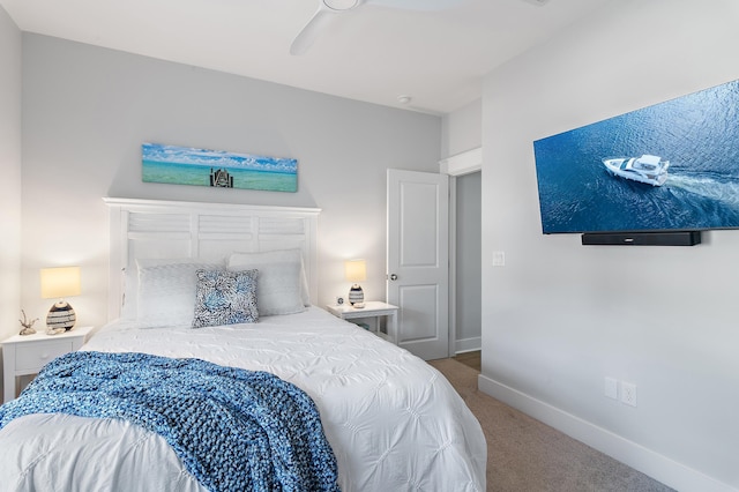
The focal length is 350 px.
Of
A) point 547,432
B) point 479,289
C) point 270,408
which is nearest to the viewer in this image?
point 270,408

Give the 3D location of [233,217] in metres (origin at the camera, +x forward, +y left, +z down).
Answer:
(3.09, 1.19, -0.25)

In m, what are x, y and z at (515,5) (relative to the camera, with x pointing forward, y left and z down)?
(2.17, -0.90, -1.49)

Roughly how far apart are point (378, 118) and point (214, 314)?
2587 mm

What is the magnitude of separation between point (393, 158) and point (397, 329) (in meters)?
1.83

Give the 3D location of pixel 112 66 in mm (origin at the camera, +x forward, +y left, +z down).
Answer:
(2764, 2021, -1412)

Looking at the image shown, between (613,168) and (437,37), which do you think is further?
(437,37)

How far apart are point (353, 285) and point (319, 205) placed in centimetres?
88

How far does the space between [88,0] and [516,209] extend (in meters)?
3.21

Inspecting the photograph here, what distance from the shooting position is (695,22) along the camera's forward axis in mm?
1783

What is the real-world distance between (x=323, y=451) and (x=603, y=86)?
2525 mm

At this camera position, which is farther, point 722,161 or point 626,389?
point 626,389

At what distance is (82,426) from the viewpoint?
1.04 meters

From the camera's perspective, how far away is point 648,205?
1.88 metres

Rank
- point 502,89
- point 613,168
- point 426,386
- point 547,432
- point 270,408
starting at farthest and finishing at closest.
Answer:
point 502,89 → point 547,432 → point 613,168 → point 426,386 → point 270,408

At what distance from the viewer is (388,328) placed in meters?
3.55

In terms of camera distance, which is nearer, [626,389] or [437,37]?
[626,389]

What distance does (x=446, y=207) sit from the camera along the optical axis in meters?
3.95

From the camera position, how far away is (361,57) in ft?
9.20

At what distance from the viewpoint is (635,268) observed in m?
2.04

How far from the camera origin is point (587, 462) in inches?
81.0

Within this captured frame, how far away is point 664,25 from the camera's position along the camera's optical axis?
1.90 m

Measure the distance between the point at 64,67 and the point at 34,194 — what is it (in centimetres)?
98
